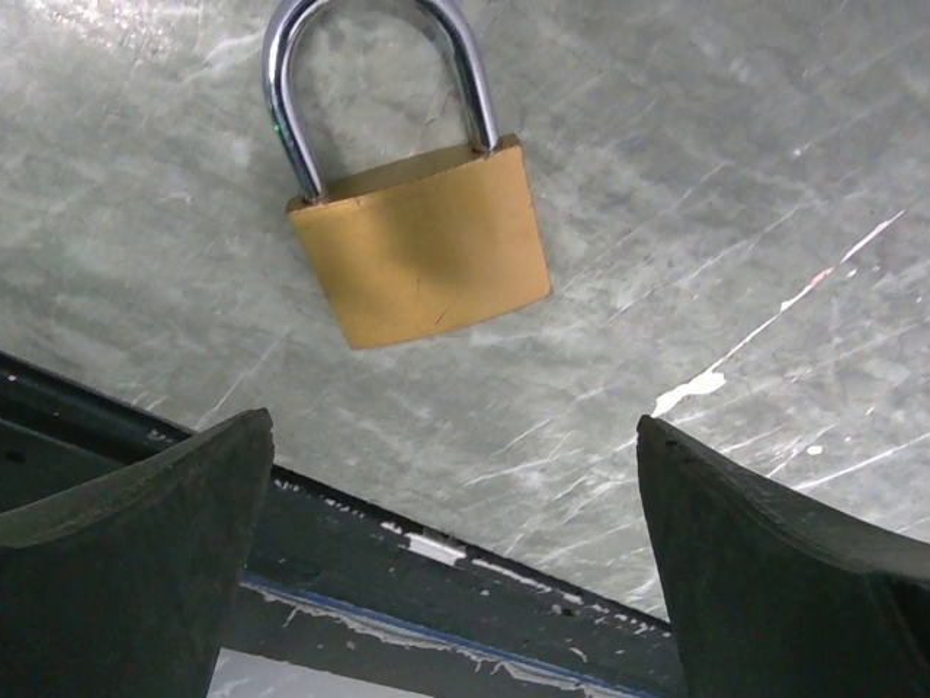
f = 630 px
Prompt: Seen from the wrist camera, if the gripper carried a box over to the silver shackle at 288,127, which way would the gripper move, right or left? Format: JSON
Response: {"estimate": "left"}

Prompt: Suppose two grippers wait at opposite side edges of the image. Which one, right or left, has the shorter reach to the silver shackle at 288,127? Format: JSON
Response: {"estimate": "left"}

